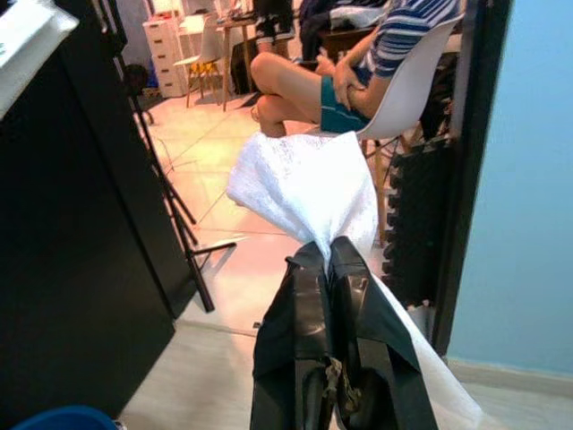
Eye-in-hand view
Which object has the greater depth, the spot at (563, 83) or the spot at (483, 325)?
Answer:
Of the spot at (563, 83) and the spot at (483, 325), the one with the larger depth is the spot at (483, 325).
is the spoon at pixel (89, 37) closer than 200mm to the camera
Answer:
There isn't a spoon in this view.
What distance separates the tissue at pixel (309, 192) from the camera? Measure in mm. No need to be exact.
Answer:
Measured from the camera, the tissue at pixel (309, 192) is 108mm away.
